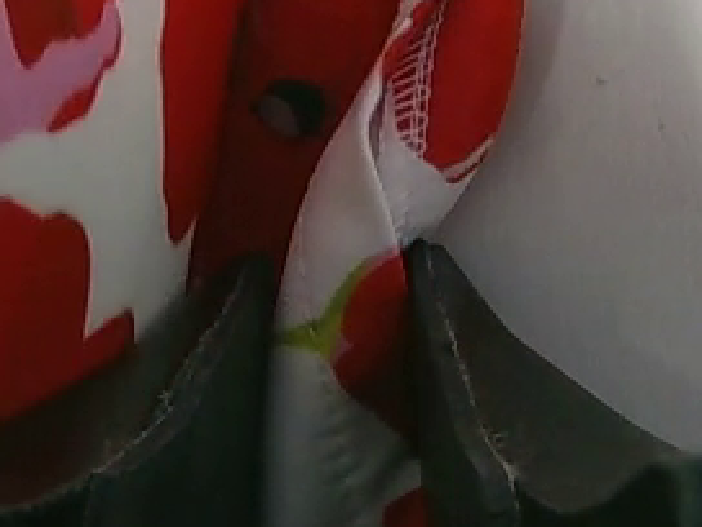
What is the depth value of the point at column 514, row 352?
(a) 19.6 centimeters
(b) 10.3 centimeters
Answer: b
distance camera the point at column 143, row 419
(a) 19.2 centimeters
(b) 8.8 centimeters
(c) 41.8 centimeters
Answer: b
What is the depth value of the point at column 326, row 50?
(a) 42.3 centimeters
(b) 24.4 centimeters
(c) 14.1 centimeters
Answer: c
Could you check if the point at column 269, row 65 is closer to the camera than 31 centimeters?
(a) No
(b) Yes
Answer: b
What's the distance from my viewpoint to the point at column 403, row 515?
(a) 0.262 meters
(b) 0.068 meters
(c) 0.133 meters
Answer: c
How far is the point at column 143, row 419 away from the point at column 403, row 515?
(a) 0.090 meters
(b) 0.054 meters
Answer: b
